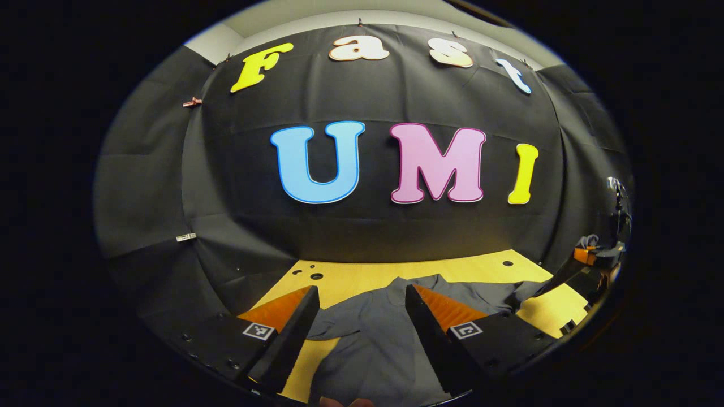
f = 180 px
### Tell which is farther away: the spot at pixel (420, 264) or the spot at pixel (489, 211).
the spot at pixel (420, 264)

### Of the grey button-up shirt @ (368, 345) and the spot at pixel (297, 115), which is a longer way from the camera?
the spot at pixel (297, 115)

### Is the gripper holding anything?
No, its jaws are open with nothing gripped between them.

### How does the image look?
Fisheye view with dark corners, fairly sharp

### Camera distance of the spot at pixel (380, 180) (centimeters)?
61.2 cm

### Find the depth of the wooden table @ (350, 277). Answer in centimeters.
64.7 cm

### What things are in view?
Colourful letters, black backdrop, table, dark cloth, gripper jaws

